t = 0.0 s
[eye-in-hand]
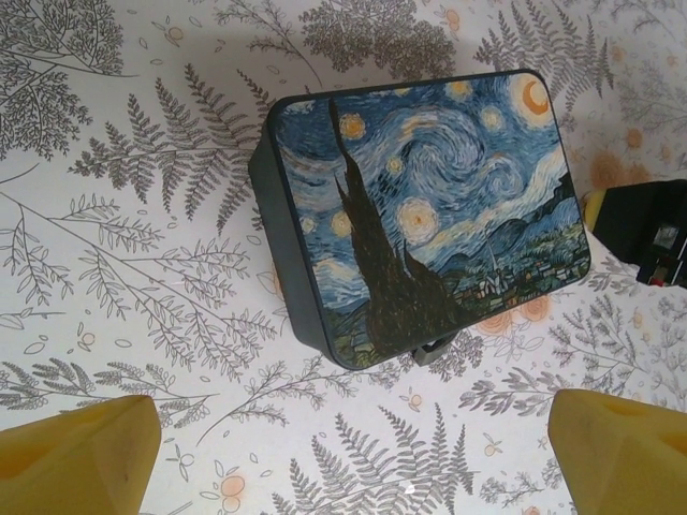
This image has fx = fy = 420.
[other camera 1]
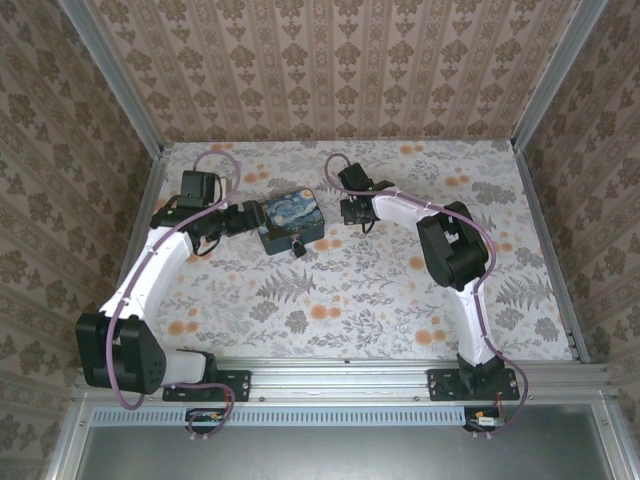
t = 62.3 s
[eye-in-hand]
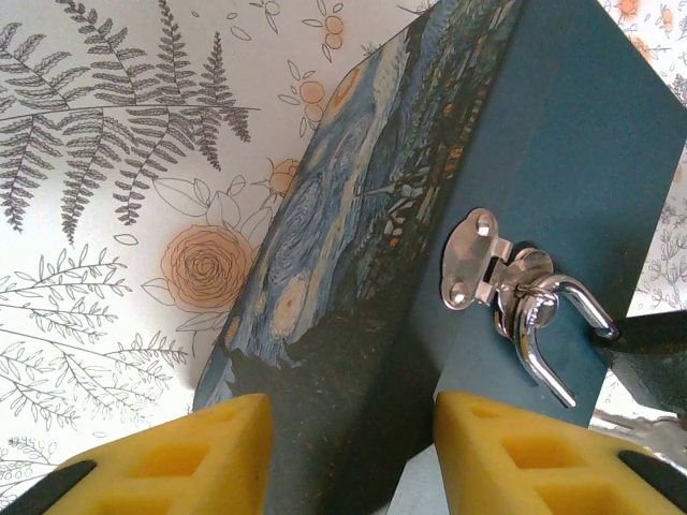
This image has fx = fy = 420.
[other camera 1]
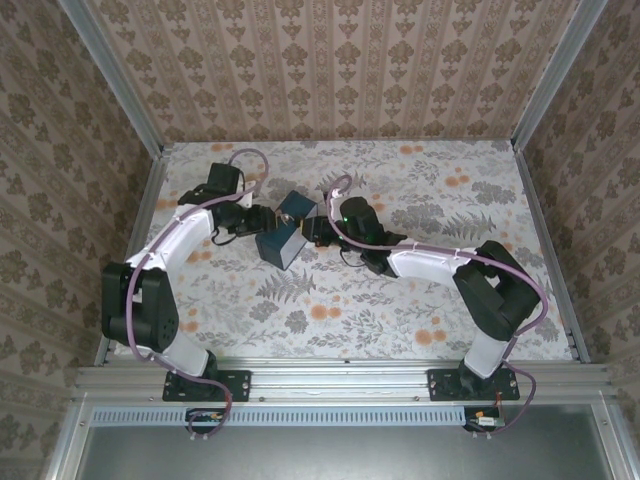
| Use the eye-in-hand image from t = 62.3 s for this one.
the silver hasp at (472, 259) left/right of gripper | Right |
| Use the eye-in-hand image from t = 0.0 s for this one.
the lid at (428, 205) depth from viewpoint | 21.0 cm |
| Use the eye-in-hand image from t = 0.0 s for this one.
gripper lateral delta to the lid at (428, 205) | 3.9 cm to the right |
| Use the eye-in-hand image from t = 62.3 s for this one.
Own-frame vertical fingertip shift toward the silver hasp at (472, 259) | Up |
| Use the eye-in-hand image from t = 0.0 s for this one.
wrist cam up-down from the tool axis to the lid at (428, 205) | 0.4 cm up |
